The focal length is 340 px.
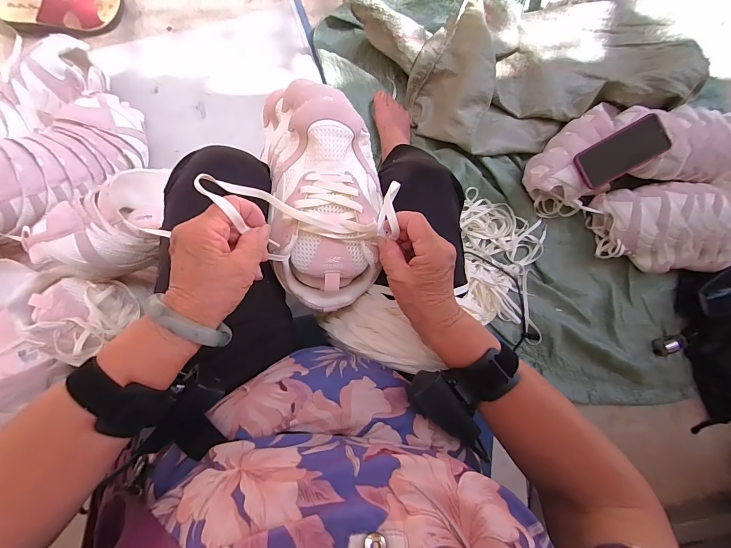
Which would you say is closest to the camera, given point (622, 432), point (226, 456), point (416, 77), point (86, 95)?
point (226, 456)

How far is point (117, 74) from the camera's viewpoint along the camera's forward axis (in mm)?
683

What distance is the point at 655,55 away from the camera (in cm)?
70.6

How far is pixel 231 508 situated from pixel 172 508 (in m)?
0.040

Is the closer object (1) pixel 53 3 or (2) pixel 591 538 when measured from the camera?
(2) pixel 591 538

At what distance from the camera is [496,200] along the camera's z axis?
0.784 meters

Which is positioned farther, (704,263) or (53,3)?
(704,263)

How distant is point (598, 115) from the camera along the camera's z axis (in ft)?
2.306

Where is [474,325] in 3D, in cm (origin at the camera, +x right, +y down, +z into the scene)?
(9.8, 4.6, 31.0)

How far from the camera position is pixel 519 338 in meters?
0.801

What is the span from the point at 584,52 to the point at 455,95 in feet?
1.110

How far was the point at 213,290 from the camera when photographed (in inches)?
9.80

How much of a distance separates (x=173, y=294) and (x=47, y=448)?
110mm

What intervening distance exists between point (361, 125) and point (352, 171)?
2.07 inches

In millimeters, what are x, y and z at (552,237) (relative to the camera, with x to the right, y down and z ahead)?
(457, -91, 828)

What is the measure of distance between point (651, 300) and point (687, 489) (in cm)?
48.3

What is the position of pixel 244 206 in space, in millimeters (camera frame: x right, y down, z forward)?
(-101, -57, 283)

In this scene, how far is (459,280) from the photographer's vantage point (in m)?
0.413

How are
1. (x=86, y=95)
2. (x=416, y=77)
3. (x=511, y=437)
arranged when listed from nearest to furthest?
1. (x=511, y=437)
2. (x=86, y=95)
3. (x=416, y=77)

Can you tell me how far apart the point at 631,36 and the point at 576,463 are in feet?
3.000

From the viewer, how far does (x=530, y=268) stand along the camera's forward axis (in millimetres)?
809

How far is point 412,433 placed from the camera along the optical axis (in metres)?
0.307
